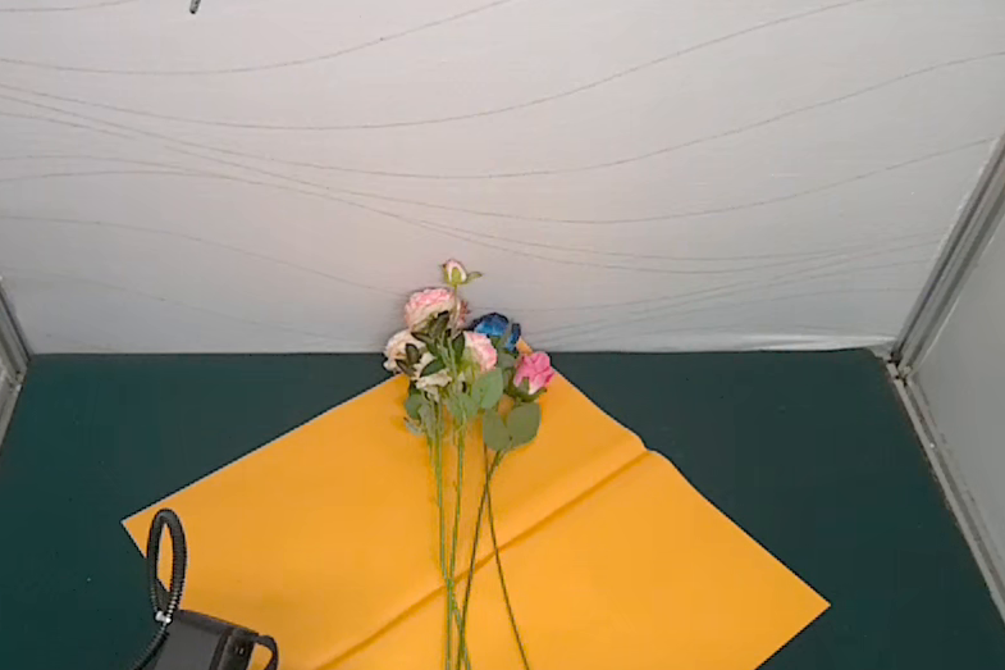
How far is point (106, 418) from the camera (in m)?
1.188
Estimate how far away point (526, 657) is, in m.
0.961
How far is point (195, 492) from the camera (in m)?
1.101
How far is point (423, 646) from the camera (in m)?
0.974
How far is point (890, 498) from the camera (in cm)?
111.6
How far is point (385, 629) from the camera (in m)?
0.982
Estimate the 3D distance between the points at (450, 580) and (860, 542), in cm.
47.3
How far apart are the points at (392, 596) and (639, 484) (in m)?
0.327
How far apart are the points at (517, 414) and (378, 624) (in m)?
0.339
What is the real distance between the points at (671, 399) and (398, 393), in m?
0.351
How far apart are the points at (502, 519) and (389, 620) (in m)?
0.183
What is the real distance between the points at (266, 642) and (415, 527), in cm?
39.5
